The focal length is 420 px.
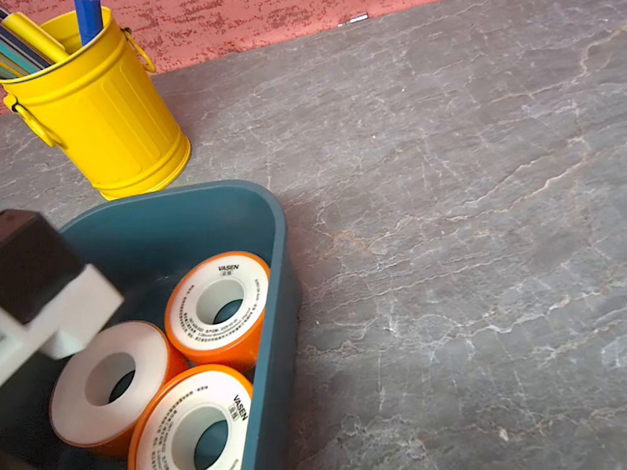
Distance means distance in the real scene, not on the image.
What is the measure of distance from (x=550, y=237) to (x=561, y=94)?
13.8 cm

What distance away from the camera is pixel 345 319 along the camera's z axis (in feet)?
0.852

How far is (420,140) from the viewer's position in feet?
1.130

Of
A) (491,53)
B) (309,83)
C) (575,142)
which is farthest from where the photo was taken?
(309,83)

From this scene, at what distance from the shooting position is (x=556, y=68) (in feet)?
1.147

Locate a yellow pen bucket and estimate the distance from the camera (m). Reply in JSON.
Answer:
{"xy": [102, 114], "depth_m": 0.351}

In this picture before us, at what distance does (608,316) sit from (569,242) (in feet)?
0.166

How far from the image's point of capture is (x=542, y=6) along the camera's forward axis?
412 mm

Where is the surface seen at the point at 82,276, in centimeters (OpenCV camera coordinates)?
(-8.6, 1.5, 17.1)

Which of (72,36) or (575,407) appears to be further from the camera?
(72,36)

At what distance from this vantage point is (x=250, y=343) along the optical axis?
0.243m

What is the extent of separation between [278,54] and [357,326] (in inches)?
13.70

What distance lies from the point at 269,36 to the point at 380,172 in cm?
30.3

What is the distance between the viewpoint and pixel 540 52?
1.210 ft

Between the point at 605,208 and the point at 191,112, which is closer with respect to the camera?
the point at 605,208

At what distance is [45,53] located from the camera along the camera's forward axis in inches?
13.70

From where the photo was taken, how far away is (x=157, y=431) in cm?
22.0

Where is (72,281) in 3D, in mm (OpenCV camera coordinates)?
(-89, 17, 168)
